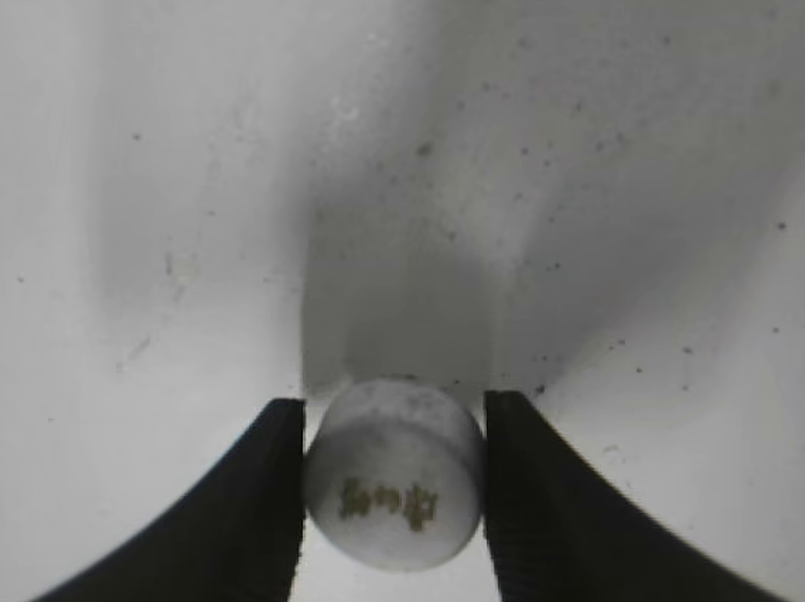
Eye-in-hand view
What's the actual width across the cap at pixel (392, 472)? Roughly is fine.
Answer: 0.03 m wide.
